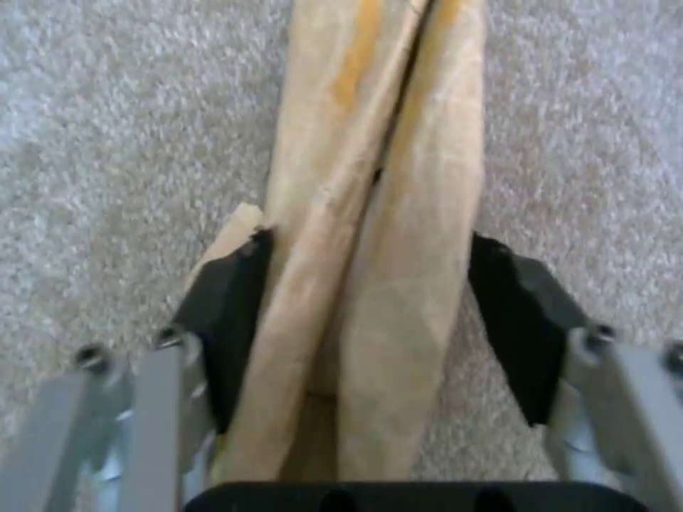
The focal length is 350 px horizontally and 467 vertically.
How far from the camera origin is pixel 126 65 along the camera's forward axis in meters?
0.132

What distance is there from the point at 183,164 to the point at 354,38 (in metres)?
0.072

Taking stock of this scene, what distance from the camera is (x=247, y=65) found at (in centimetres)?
14.0

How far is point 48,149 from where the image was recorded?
4.87 inches

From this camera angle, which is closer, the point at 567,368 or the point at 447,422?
the point at 567,368

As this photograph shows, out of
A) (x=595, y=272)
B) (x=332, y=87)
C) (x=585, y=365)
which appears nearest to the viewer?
(x=585, y=365)

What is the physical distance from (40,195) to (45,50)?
0.042 metres

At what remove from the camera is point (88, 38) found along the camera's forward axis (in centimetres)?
13.2

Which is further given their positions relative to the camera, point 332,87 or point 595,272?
point 595,272

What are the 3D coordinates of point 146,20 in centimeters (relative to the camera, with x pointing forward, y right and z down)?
(13.6, -7.7, -6.9)

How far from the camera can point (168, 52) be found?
0.136 m

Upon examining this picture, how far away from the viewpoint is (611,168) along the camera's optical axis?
15.9 cm

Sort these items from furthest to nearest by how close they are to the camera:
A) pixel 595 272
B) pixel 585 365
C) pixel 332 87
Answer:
pixel 595 272 → pixel 332 87 → pixel 585 365

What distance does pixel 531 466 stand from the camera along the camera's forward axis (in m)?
0.134

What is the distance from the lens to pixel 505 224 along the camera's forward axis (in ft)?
0.481

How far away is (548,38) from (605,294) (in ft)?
0.302

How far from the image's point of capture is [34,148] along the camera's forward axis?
123 millimetres

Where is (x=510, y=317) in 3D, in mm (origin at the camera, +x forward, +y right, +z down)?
(99, 47, 13)

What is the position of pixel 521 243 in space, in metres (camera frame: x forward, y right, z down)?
(0.146, 0.075, -0.004)

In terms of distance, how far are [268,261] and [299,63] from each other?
0.056 m

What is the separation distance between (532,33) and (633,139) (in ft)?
0.197

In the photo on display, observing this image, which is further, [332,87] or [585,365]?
[332,87]

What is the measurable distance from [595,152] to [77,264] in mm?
214
